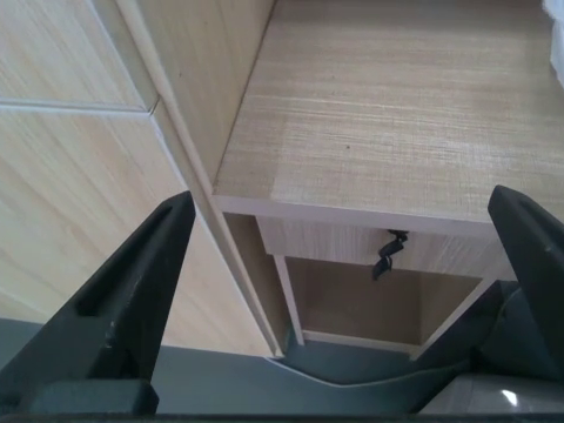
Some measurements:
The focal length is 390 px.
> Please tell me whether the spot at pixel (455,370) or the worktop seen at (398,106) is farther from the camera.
the spot at pixel (455,370)
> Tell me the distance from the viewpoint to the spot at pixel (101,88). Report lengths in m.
0.232m
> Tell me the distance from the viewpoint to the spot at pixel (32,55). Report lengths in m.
0.217m
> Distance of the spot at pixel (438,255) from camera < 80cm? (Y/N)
Y
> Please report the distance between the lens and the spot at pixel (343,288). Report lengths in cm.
86.2cm
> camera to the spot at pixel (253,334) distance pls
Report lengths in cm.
68.6cm
